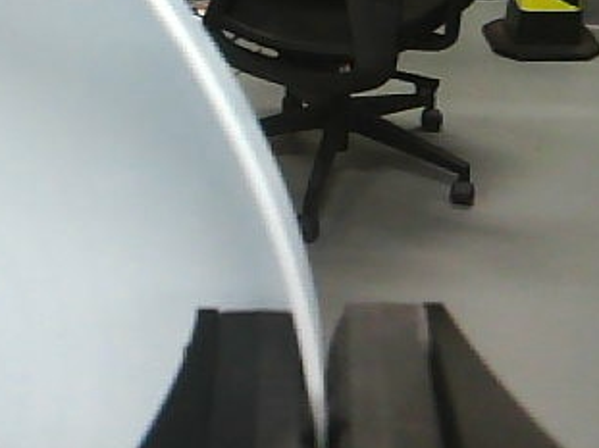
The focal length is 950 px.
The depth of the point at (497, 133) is 7.9ft.
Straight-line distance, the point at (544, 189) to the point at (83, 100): 6.9ft.
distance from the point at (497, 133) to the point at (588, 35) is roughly 2.4ft
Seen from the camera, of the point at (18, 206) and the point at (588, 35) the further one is the point at (588, 35).
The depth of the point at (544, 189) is 7.1ft.
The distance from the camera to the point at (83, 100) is 0.5ft.
